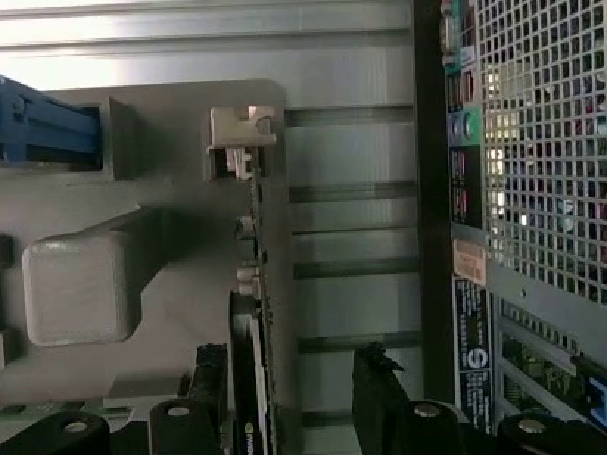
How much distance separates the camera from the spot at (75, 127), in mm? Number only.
215

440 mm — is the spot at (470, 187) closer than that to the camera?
yes

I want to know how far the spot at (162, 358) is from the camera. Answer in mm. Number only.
299

